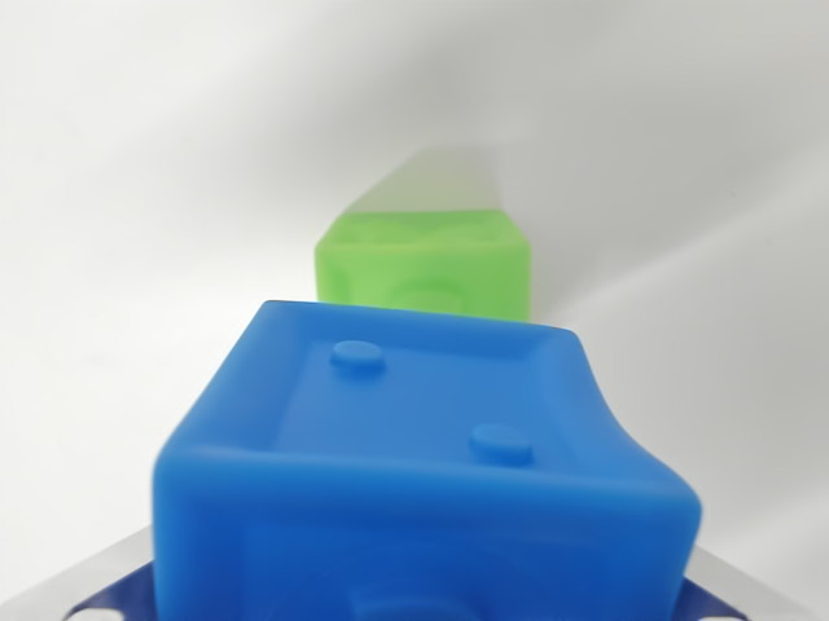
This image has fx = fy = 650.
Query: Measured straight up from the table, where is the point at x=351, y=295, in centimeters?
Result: 5.0 centimeters
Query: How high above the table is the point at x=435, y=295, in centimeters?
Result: 5.0 centimeters
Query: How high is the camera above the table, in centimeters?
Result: 21.0 centimeters
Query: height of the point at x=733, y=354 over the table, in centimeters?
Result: 0.0 centimeters
